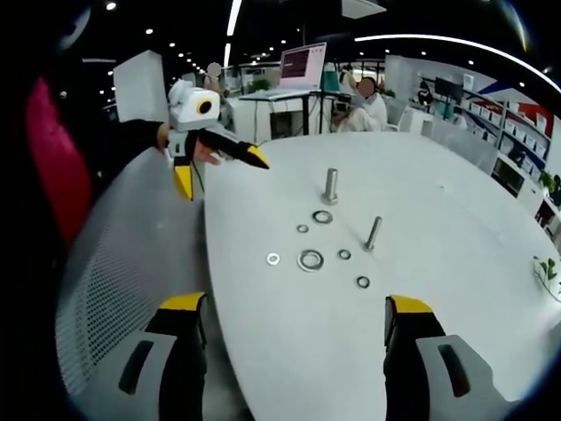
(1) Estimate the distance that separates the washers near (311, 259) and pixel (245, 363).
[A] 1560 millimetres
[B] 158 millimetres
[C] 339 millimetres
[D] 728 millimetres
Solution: B
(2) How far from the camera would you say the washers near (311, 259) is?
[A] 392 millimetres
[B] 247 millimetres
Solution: B
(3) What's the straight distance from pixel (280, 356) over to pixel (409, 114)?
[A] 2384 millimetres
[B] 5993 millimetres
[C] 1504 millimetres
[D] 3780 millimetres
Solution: D
